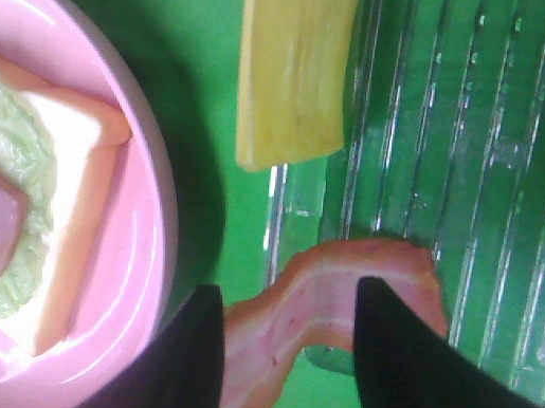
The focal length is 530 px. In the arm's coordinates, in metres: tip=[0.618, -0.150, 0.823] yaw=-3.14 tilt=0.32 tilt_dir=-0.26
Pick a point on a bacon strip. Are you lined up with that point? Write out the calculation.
Bacon strip: pixel (307, 308)
Going straight down, the gripper lands at: (343, 211)
Gap right in the image ≈ -0.007 m
Gap up in the image ≈ -0.029 m
Image right, in the arm's axes = (cos(yaw), sin(yaw)) = (cos(-3.14), sin(-3.14)) = (-1.000, -0.002)
Image up, in the arm's axes = (-sin(yaw), cos(yaw)) = (0.002, -1.000)
Move = gap right × image right + gap up × image up = -0.007 × (-1.000, -0.002) + (-0.029) × (0.002, -1.000) = (0.007, 0.029) m
Target = tip + move = (0.618, -0.150) + (0.007, 0.029) = (0.625, -0.121) m
Distance to move = √(0.007² + 0.029²) = 0.030 m
Lined up (within 0.02 m)? 0.030 ≥ 0.02, so no
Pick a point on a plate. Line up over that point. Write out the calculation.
Plate: pixel (1, 394)
Going straight down, the gripper lands at: (343, 211)
Gap right in the image ≈ -0.147 m
Gap up in the image ≈ -0.097 m
Image right, in the arm's axes = (cos(yaw), sin(yaw)) = (cos(-3.14), sin(-3.14)) = (-1.000, -0.002)
Image up, in the arm's axes = (-sin(yaw), cos(yaw)) = (0.002, -1.000)
Move = gap right × image right + gap up × image up = -0.147 × (-1.000, -0.002) + (-0.097) × (0.002, -1.000) = (0.147, 0.097) m
Target = tip + move = (0.618, -0.150) + (0.147, 0.097) = (0.765, -0.053) m
Distance to move = √(0.147² + 0.097²) = 0.176 m
Lined up before moving (within 0.02 m)? 0.176 ≥ 0.02, so no
